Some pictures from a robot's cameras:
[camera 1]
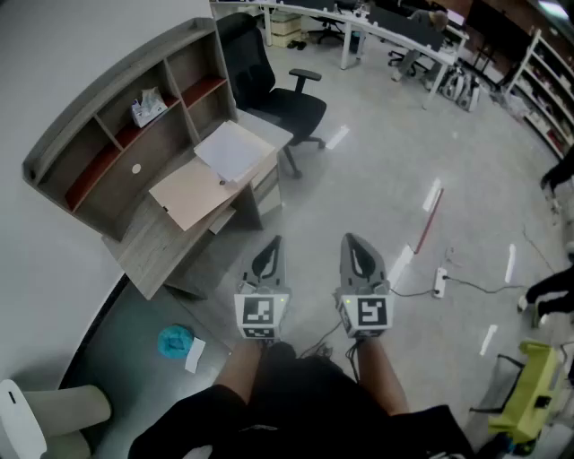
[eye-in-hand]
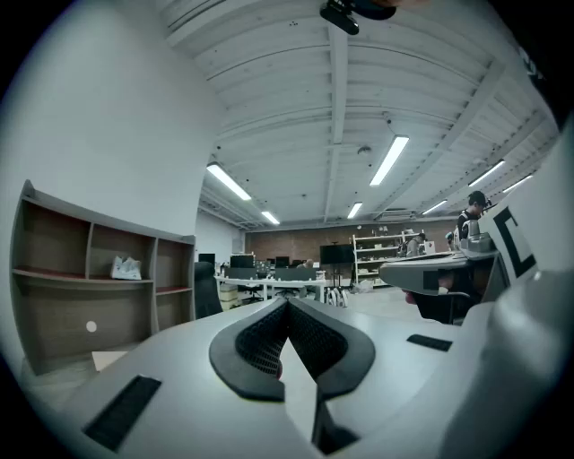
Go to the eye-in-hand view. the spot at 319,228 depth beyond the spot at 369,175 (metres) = 2.4
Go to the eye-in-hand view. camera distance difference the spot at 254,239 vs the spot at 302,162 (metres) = 2.7
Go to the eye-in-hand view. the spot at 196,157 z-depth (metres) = 0.9
